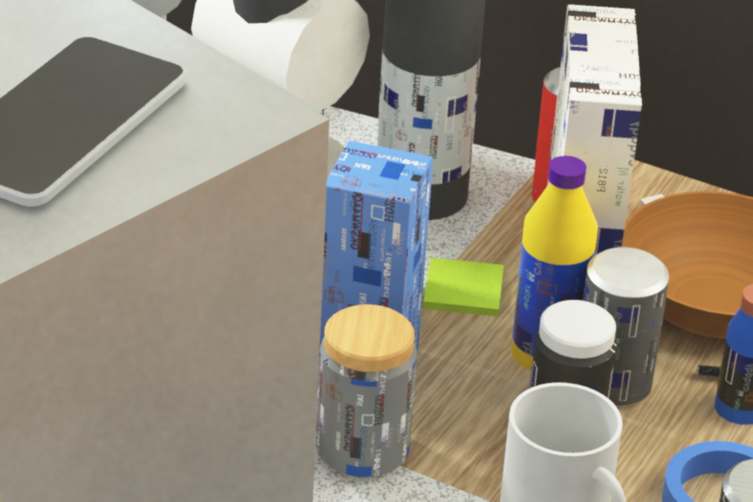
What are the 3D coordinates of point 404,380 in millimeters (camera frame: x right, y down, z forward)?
(21, 99, 1737)

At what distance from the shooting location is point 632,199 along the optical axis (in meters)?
2.122

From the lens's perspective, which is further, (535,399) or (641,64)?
(641,64)

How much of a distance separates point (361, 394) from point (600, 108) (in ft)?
1.027

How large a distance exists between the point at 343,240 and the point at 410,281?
7.0cm

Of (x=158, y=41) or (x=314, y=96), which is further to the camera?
(x=314, y=96)

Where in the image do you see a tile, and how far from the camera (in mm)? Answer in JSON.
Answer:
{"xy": [463, 286], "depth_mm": 1984}

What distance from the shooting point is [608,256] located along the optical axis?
183.6cm

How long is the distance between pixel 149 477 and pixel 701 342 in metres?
0.755

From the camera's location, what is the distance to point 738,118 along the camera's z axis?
241.9cm

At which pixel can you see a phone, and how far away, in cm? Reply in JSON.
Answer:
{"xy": [76, 114], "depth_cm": 126.9}

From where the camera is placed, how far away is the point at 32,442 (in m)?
1.227

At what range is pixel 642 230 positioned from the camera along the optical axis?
6.587 feet

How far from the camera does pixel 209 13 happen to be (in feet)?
6.499

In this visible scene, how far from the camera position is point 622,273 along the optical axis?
5.965 feet

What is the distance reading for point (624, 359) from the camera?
183.7cm

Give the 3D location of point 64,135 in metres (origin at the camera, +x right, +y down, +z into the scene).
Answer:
(-0.173, -0.064, 1.251)

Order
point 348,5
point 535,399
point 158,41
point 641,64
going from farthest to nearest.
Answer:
point 641,64 → point 348,5 → point 535,399 → point 158,41

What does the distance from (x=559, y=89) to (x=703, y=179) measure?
53.8cm
